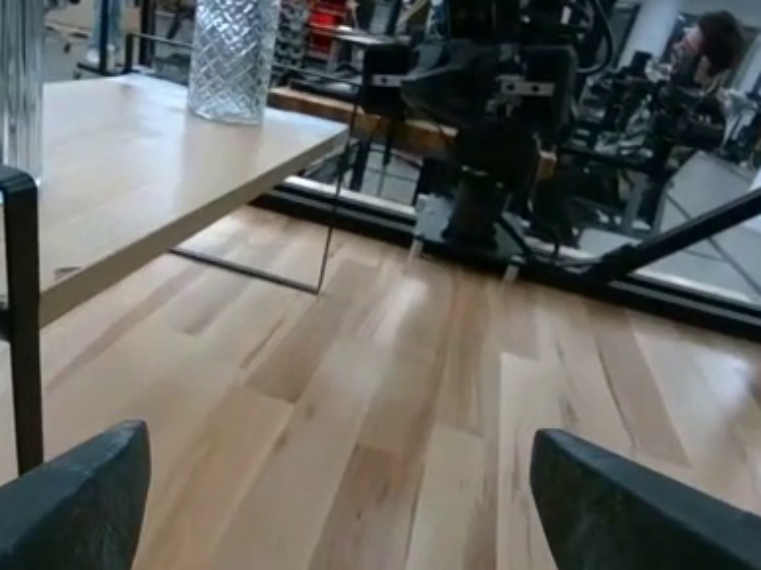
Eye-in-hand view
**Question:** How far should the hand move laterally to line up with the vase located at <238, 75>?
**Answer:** left 1.9 inches

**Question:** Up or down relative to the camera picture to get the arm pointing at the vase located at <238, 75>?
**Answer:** up

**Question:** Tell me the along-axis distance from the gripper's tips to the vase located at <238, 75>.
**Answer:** about 15.0 inches

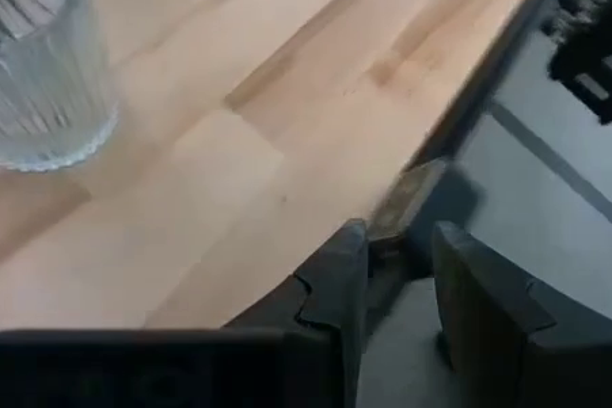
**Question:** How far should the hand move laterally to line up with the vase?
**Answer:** left 4.5 inches

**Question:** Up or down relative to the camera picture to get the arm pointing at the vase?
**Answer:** up

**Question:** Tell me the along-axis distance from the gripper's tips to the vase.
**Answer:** about 1.4 inches

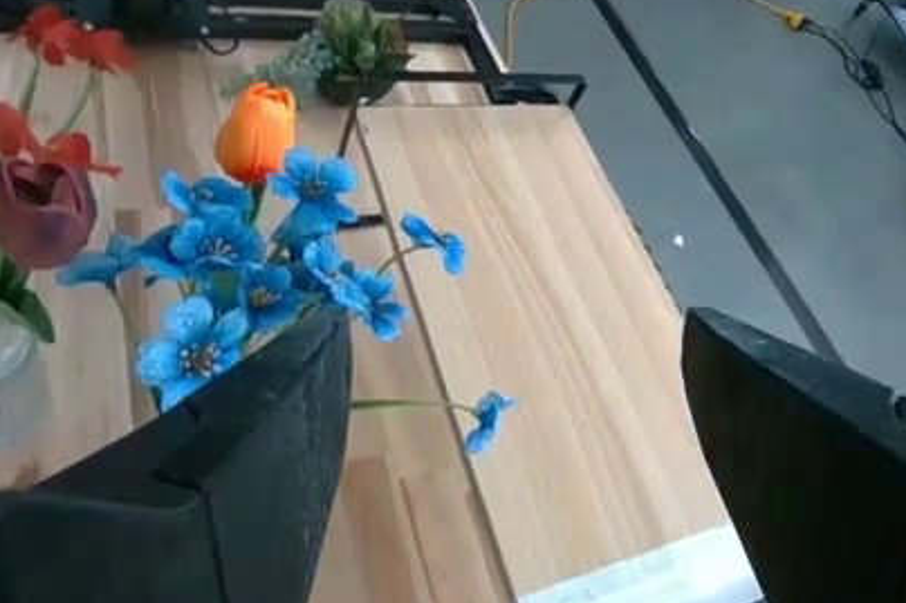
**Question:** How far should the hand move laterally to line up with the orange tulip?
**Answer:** left 3.9 inches

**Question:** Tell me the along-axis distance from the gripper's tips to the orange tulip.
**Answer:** about 8.1 inches

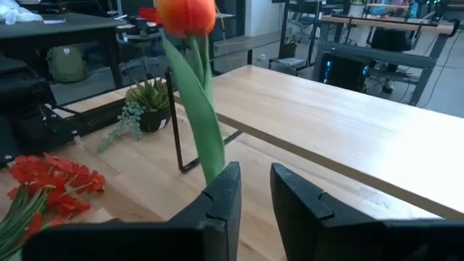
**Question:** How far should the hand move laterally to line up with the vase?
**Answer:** left 7.5 inches

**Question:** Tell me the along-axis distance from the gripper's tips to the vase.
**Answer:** about 15.1 inches

